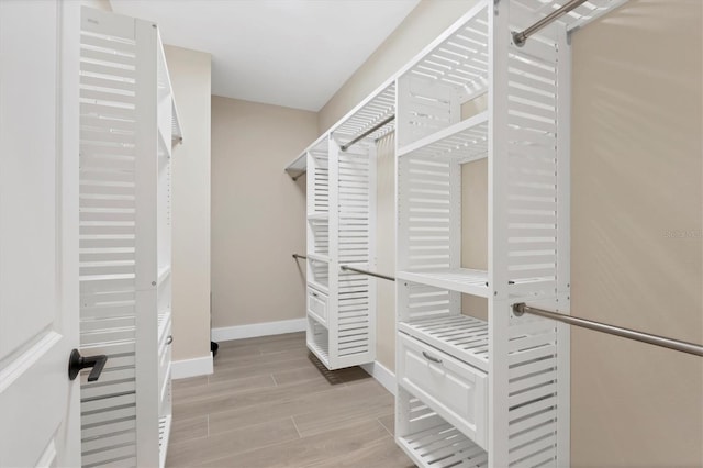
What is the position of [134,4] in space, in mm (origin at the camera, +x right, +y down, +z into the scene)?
(-1421, -1501, 2254)

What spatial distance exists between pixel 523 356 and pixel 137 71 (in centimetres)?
172

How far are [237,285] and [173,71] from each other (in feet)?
6.94

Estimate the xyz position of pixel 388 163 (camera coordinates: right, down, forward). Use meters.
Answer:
(0.27, -0.53, 2.56)

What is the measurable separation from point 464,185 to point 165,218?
1.61 meters

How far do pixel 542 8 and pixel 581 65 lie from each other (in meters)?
0.25

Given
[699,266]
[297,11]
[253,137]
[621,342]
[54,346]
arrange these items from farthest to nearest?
[253,137] > [297,11] > [621,342] > [699,266] > [54,346]

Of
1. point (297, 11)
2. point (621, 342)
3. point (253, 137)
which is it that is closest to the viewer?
point (621, 342)

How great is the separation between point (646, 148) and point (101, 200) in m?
1.81

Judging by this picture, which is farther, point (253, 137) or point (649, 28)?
point (253, 137)

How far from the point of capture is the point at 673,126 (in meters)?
1.01

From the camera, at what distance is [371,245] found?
2699mm

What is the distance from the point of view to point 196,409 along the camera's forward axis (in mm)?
2246

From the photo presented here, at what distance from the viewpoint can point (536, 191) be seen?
1247 mm

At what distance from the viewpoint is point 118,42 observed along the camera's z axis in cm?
123

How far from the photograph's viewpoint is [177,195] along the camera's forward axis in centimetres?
280

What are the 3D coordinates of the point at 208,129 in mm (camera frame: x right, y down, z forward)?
(-1204, -881, 2889)

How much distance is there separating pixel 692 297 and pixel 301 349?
2959 mm

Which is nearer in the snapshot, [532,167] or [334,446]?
[532,167]

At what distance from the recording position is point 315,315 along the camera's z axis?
2912mm

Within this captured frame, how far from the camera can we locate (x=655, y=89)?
3.46ft

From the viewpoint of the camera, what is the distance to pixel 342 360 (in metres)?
2.58

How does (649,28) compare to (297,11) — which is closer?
(649,28)
